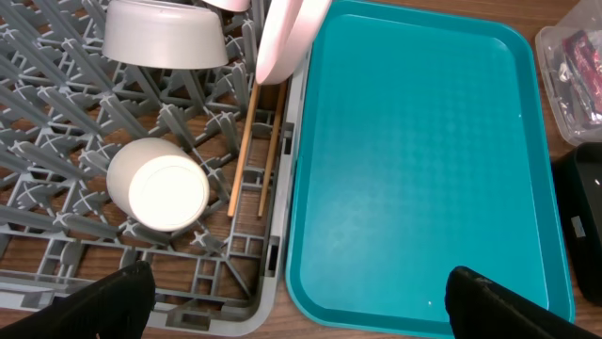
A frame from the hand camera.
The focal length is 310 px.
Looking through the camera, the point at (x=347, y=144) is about 0.366 m away.
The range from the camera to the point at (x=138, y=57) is 0.258 m.
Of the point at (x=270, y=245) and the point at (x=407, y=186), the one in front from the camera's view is the point at (x=270, y=245).
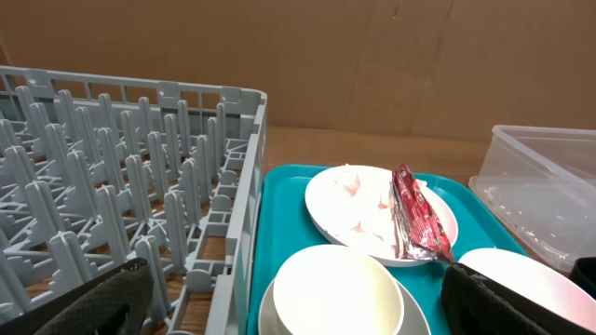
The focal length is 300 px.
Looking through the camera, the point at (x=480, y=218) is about 0.405 m away.
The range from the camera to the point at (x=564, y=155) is 0.481 m.
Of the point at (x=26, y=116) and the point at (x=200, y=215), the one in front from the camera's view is the point at (x=200, y=215).
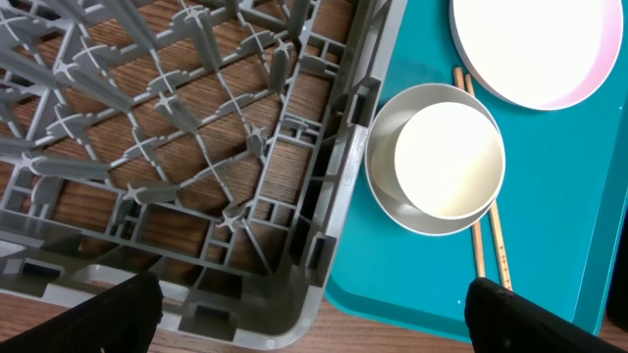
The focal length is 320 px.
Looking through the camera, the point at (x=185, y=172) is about 0.260 m away.
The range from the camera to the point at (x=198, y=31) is 0.183 m.
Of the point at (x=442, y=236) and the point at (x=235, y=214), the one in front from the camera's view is the point at (x=235, y=214).
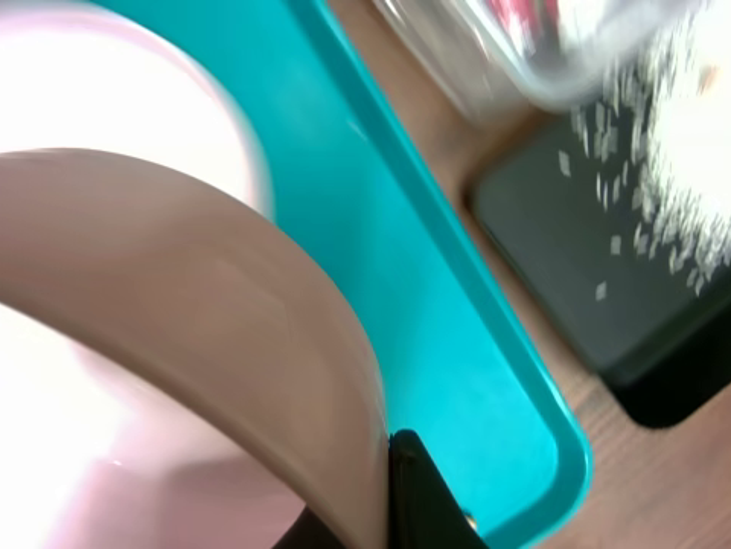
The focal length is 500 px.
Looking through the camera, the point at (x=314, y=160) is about 0.268 m away.
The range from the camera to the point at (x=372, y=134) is 0.267 m.
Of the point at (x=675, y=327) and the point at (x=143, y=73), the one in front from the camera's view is the point at (x=143, y=73).
